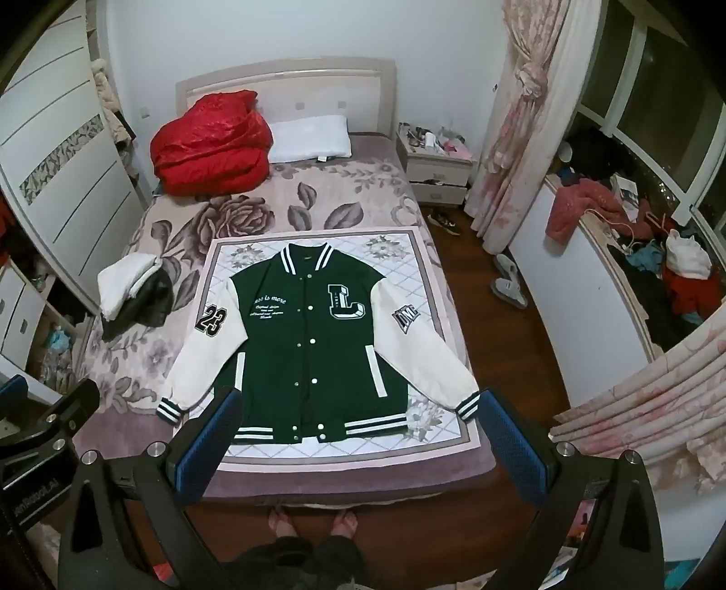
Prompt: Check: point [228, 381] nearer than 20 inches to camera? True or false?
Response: false

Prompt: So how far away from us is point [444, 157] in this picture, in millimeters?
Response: 1562

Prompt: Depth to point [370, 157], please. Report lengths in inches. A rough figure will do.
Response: 57

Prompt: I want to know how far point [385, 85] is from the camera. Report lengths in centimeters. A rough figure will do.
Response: 133

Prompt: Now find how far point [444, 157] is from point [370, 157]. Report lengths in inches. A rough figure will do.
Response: 20

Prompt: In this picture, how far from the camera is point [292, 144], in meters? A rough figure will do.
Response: 1.35

